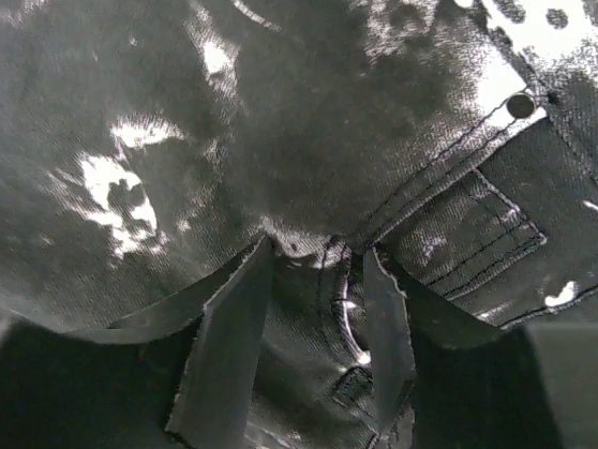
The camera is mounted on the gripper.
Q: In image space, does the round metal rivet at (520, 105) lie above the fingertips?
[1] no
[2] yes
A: [2]
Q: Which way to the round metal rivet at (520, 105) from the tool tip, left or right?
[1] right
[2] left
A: [1]
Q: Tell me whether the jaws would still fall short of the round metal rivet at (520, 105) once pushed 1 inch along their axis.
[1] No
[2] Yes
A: [1]
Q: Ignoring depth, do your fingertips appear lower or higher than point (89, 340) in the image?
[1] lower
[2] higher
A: [2]
